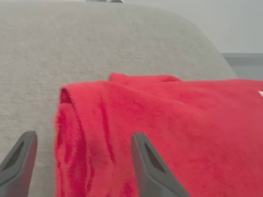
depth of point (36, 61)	23.5 cm
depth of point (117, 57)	27.1 cm
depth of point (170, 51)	30.4 cm
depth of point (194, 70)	28.9 cm
